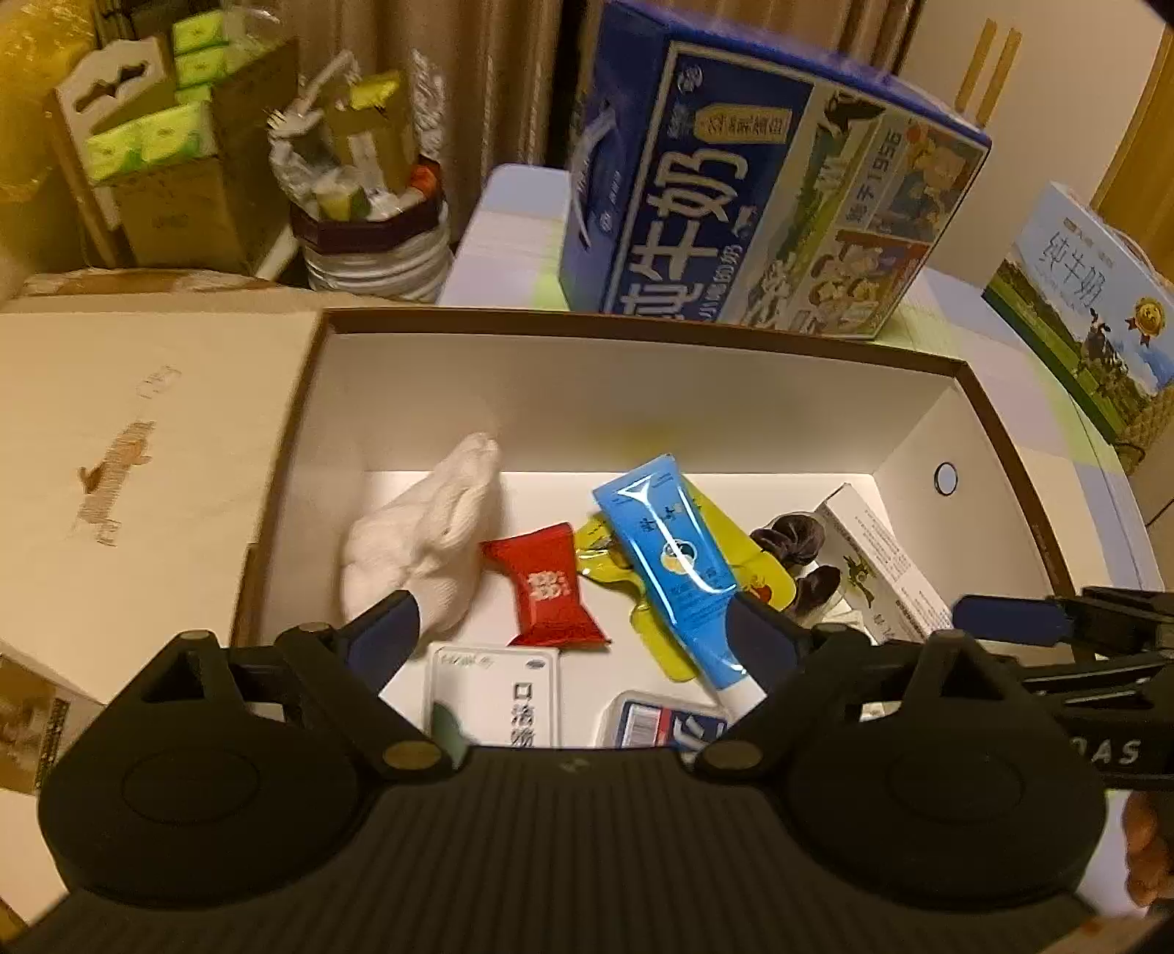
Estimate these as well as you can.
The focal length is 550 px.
Identify the blue tube and give its position relative to the camera as x, y, z in centimetres, using the axes x right, y forward, z up. (3.8, 27.3, -2.3)
